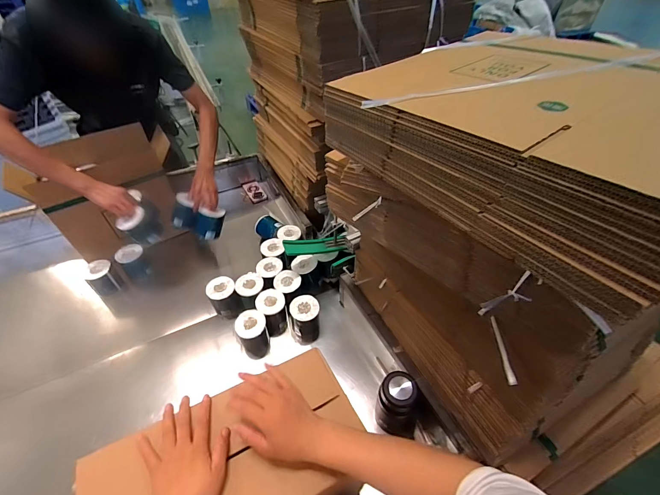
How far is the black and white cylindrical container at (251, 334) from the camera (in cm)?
104.7
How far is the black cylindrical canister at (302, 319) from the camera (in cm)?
108.4
